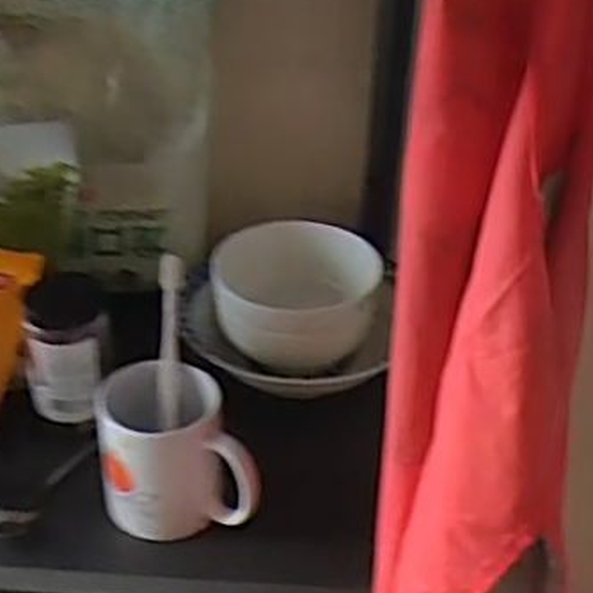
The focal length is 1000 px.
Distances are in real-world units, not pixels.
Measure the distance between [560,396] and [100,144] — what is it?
528 millimetres

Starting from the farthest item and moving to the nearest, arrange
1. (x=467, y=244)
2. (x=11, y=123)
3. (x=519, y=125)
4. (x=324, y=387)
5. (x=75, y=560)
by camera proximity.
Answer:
(x=11, y=123) → (x=324, y=387) → (x=75, y=560) → (x=467, y=244) → (x=519, y=125)

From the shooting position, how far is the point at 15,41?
83.8 cm

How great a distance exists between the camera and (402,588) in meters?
0.547

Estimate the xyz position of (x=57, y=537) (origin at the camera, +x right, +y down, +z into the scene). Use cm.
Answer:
(-16.9, 17.1, 69.3)

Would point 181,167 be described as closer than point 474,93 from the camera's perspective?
No

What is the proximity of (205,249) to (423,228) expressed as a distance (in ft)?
1.606

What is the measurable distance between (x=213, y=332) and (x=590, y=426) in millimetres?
569

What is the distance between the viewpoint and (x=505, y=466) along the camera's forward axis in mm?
495

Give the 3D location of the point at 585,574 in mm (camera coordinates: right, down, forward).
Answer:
(342, 334, 1248)

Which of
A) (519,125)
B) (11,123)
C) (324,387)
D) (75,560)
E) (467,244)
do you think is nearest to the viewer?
(519,125)

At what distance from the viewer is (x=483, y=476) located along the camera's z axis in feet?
1.629

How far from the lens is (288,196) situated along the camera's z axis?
106.0cm

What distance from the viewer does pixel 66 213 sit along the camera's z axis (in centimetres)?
85.9

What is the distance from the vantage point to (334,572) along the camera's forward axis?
0.687m

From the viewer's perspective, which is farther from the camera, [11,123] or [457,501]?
[11,123]

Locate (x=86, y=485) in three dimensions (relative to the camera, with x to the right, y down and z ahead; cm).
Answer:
(-15.4, 13.8, 71.8)

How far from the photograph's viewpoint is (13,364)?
79.1cm

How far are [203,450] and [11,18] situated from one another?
1.384ft

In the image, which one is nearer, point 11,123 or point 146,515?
point 146,515

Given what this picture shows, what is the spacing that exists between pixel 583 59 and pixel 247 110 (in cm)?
46.8

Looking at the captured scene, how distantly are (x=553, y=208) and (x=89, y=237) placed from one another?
0.500m

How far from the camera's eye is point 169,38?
829 mm
